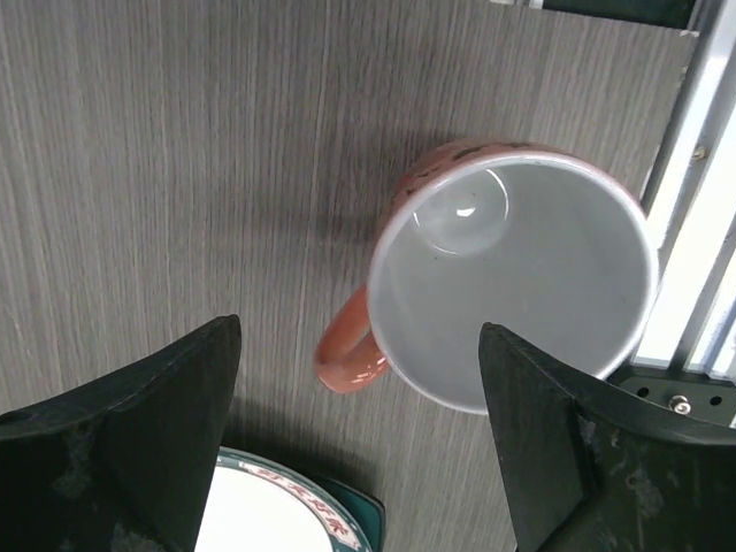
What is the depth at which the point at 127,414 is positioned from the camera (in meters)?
0.081

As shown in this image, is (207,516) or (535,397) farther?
(207,516)

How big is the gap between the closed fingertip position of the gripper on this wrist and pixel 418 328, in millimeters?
30

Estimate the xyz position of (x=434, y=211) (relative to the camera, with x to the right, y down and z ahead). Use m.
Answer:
(0.031, -0.031, 0.236)

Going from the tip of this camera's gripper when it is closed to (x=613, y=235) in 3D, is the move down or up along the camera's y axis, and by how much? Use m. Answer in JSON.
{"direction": "up", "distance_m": 0.029}

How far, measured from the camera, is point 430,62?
0.699 ft

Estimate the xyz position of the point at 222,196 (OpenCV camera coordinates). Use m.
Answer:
(-0.069, -0.038, 0.237)

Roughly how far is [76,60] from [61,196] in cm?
6.4

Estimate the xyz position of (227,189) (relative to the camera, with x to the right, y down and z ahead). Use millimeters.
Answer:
(-67, -41, 235)

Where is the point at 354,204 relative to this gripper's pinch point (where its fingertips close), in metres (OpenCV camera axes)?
(-0.003, -0.051, 0.088)

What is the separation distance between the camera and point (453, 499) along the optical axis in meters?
0.308

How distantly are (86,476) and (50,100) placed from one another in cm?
21.3

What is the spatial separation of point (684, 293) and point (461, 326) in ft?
0.457

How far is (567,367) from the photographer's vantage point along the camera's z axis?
4.17 inches

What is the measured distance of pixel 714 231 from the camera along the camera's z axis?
0.774 feet

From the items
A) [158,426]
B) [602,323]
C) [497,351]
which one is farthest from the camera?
[602,323]

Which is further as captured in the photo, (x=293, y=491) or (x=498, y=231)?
(x=293, y=491)

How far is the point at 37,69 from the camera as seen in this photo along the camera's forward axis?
217 mm

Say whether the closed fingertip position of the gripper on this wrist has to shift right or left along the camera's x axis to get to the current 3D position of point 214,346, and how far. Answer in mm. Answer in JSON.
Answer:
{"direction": "left", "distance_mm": 35}

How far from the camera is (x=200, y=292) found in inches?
10.09

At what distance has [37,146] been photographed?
9.03 inches

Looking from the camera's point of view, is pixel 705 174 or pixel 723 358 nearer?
pixel 705 174

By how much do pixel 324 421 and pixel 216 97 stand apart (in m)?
0.181

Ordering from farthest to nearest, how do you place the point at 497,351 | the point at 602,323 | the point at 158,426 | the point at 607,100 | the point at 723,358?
1. the point at 723,358
2. the point at 607,100
3. the point at 602,323
4. the point at 497,351
5. the point at 158,426

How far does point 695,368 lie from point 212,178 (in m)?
0.268

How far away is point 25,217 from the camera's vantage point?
0.795 feet

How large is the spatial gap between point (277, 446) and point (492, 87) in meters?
0.227
